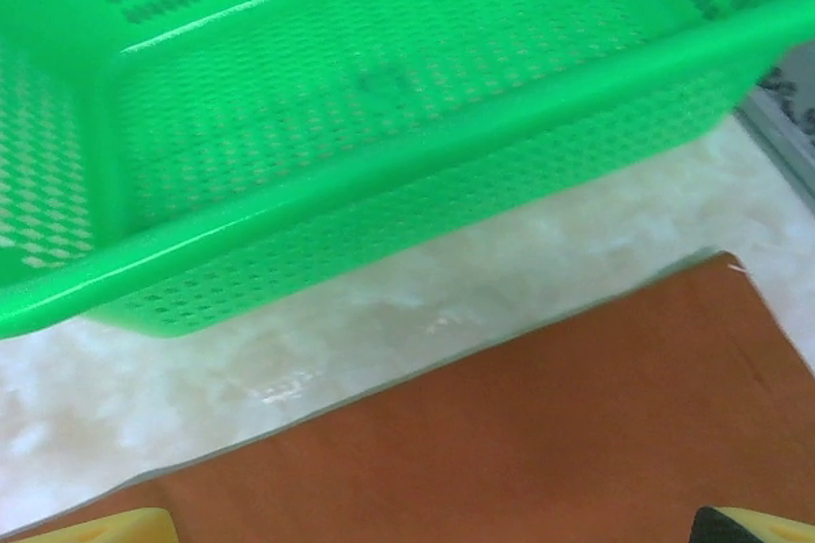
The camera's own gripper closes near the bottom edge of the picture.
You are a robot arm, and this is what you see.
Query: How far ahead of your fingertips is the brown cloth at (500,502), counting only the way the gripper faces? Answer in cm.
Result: 8.5 centimeters.
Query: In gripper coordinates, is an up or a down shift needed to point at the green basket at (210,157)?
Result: Up.
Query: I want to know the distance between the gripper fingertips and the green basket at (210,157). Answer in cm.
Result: 25.5 centimeters.
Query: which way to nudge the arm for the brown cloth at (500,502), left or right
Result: Right.
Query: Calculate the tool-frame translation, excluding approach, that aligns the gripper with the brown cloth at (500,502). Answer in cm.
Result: Right 2.4 centimeters, then down 7.3 centimeters.
